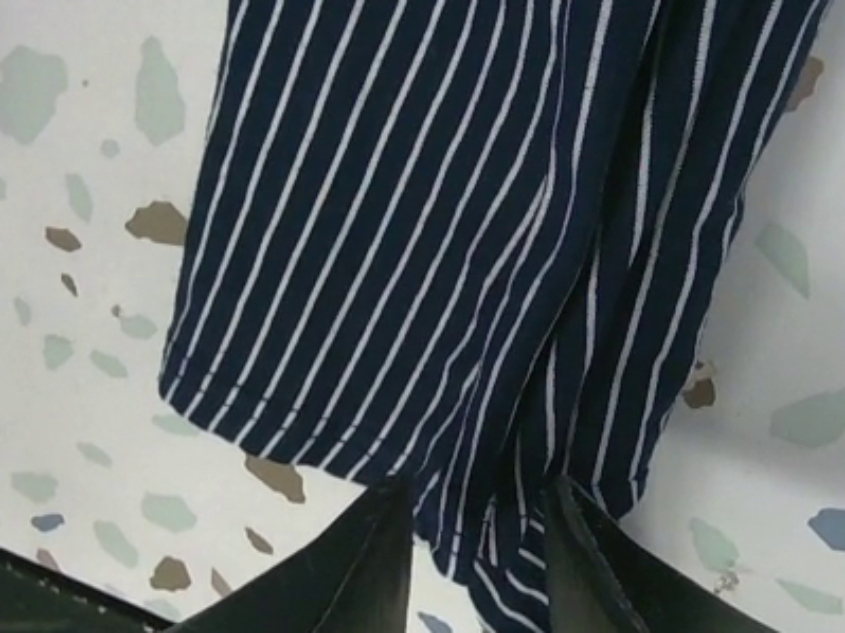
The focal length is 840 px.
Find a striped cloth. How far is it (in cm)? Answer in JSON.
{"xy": [505, 83], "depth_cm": 14.3}
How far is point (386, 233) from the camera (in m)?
0.163
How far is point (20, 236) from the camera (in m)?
0.208
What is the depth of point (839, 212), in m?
0.142
